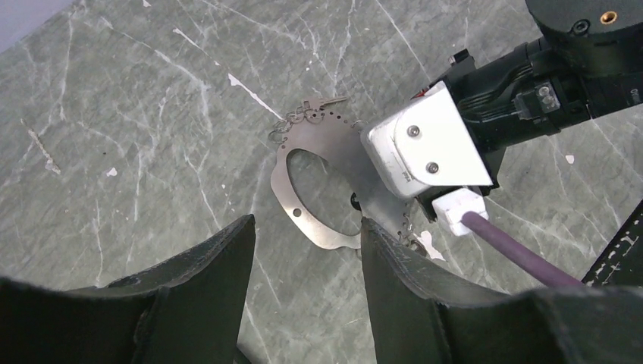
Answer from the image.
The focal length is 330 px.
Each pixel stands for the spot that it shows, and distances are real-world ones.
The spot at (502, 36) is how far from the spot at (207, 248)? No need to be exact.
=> I get 0.43 metres.
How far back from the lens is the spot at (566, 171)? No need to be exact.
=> 0.33 metres.
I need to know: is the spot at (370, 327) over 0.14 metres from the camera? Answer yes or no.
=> yes
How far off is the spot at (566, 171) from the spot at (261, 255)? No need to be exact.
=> approx 0.32 metres
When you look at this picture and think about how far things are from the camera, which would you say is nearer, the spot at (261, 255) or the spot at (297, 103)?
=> The spot at (261, 255) is in front.
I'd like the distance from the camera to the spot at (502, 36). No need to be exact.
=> Approximately 0.39 metres.
